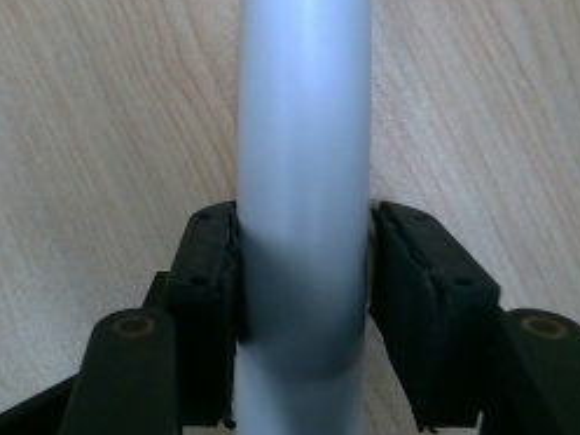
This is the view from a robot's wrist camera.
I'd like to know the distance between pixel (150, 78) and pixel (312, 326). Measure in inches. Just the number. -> 2.4
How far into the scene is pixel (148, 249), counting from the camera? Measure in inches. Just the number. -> 4.3
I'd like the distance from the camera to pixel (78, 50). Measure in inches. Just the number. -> 4.1
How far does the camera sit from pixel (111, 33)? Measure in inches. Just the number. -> 4.1
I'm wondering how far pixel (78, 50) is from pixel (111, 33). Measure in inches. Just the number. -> 0.3
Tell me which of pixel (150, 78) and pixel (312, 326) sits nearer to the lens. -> pixel (312, 326)
